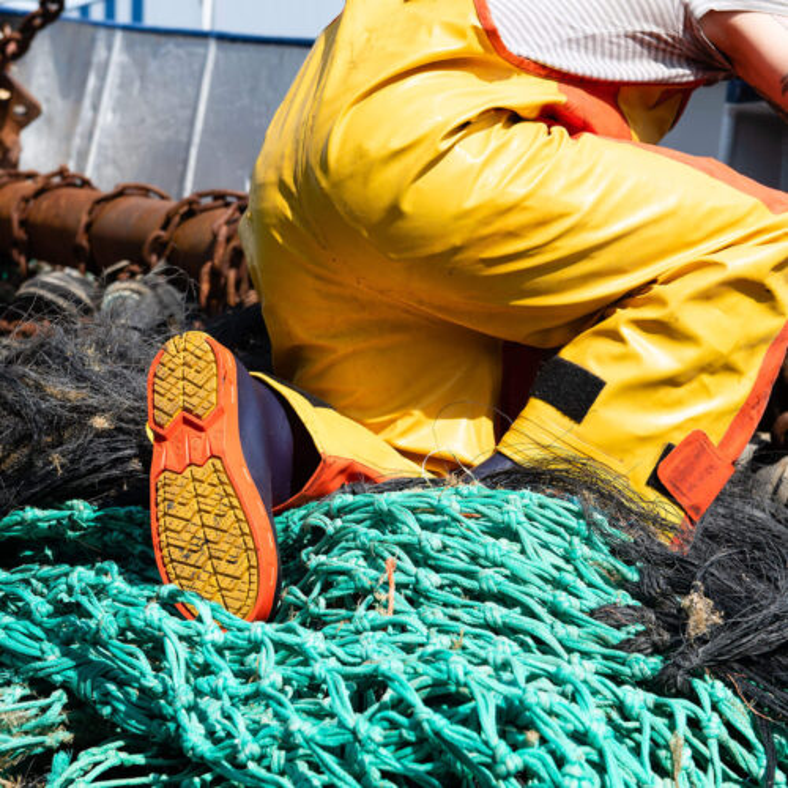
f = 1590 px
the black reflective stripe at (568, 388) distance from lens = 1.75 meters
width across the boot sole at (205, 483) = 0.10 meters
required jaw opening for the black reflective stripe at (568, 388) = 0.05 meters
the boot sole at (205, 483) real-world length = 0.28 meters
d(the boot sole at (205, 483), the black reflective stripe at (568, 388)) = 0.41 meters
